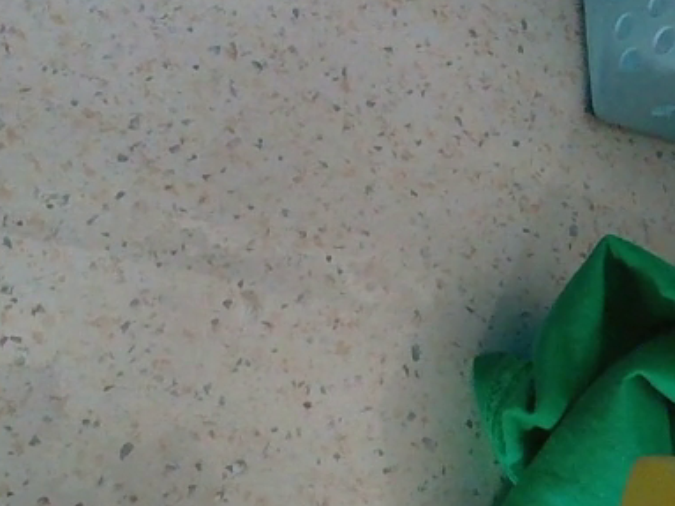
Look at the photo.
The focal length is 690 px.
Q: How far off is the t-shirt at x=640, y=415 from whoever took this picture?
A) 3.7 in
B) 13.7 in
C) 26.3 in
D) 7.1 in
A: D
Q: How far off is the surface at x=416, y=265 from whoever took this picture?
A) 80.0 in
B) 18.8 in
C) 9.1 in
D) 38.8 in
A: C
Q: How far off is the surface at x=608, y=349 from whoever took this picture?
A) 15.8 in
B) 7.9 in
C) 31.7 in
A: B
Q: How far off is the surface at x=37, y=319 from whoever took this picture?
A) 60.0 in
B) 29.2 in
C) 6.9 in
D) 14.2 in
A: C
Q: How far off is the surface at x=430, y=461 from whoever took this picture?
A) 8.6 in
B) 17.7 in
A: A
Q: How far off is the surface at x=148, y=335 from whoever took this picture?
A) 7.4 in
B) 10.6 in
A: A
